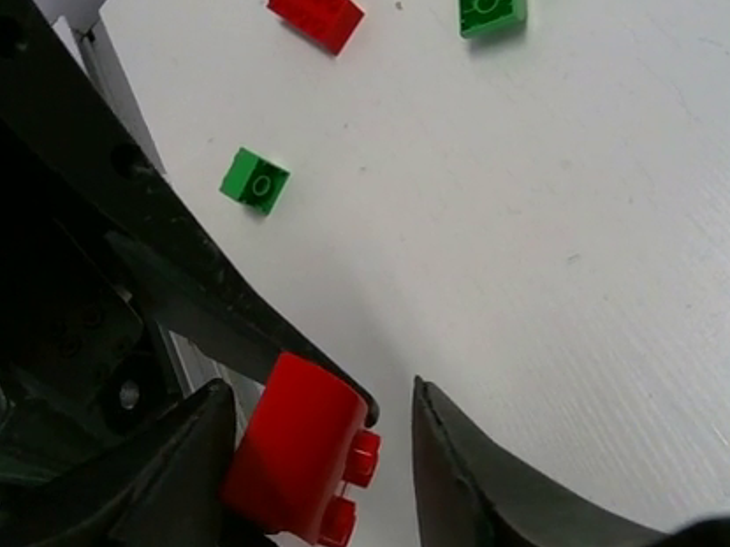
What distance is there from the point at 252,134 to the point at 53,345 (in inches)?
13.02

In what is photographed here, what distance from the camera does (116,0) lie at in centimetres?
61.4

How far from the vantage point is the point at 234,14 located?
1.708 ft

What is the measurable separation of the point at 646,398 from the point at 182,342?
309 millimetres

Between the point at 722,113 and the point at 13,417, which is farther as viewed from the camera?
the point at 722,113

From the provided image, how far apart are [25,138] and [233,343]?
0.062 metres

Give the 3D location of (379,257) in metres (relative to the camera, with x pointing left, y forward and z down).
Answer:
(-0.008, 0.405, -0.009)

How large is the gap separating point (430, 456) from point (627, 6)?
311 mm

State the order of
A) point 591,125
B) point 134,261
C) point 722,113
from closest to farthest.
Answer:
point 134,261 → point 722,113 → point 591,125

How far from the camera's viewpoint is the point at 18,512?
0.250 feet

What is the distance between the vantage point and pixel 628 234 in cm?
33.0

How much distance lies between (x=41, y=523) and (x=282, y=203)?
0.391 meters

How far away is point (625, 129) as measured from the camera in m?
0.342

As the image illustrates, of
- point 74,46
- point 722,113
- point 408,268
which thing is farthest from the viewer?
point 74,46

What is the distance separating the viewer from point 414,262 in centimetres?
39.1

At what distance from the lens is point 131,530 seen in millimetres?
79

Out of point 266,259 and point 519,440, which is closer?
point 519,440

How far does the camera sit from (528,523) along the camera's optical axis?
0.074 m

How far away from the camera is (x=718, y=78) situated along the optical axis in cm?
32.4

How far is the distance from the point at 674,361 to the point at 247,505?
0.240 metres

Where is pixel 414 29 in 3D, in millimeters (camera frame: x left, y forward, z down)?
(-29, 425, -147)

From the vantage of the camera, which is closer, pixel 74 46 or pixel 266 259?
pixel 266 259

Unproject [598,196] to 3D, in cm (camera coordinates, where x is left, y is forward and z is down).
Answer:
(-11.4, 34.2, -3.8)
